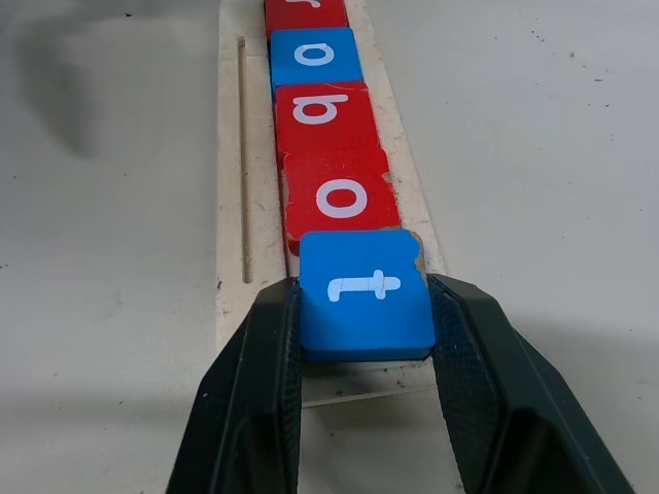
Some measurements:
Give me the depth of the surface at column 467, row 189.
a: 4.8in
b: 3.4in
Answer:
a
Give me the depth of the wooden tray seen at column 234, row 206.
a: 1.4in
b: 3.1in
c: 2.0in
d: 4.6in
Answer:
d
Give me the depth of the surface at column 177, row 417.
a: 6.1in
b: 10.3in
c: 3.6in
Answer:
c
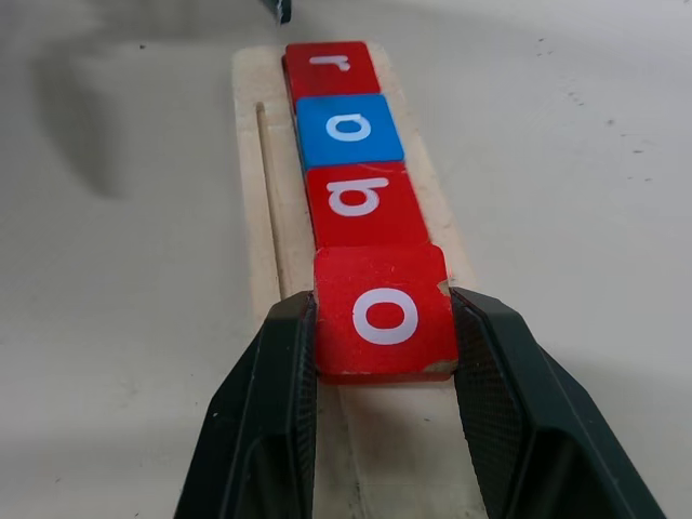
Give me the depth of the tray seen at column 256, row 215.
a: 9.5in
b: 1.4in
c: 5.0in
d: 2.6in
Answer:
c
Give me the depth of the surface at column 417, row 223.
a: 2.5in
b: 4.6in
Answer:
b
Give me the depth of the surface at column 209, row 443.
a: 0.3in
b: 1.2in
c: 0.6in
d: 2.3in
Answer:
d
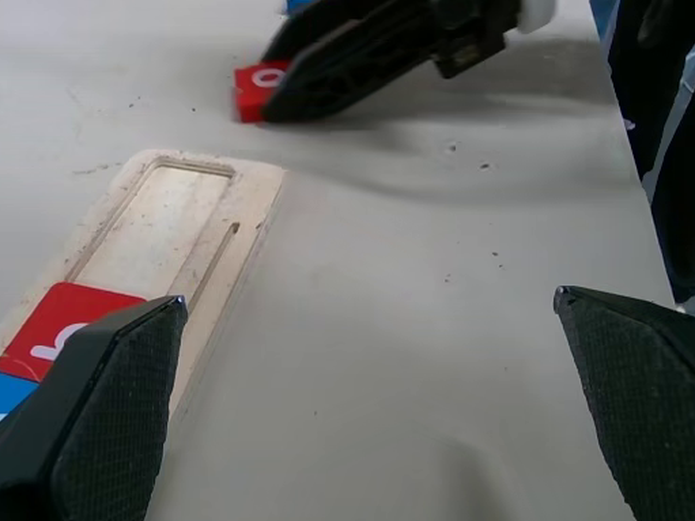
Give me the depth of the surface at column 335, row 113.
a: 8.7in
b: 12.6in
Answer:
a
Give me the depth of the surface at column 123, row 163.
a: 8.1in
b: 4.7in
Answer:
a
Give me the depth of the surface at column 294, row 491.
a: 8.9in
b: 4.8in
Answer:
b
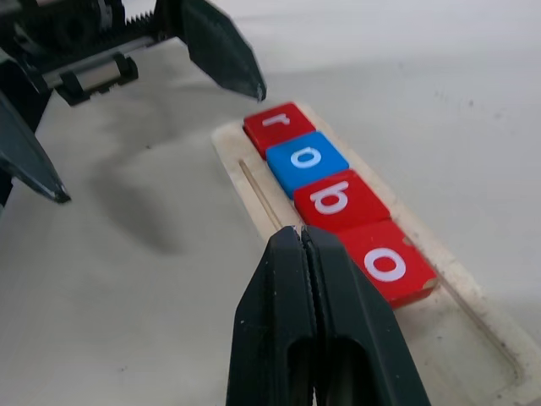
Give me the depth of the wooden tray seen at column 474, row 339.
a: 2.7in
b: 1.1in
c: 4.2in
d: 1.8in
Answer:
c
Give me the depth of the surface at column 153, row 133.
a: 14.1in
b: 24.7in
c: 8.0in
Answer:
c
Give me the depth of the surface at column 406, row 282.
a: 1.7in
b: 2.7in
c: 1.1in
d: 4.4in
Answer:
d
